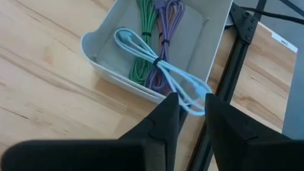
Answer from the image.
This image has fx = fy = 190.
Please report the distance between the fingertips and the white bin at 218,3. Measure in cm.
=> 22.5
